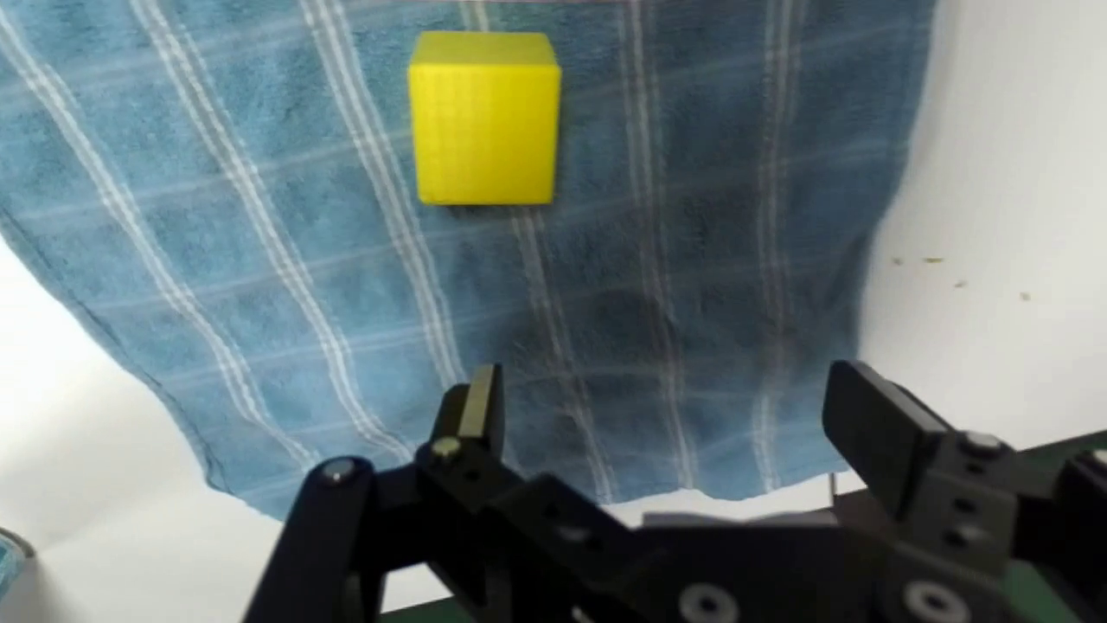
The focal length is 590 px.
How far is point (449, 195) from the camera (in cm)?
21.7
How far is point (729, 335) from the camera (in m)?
0.330
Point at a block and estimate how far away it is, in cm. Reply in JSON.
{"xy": [485, 130], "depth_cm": 20.2}
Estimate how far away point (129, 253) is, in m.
0.279
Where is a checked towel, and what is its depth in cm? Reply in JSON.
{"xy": [285, 259], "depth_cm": 28.7}
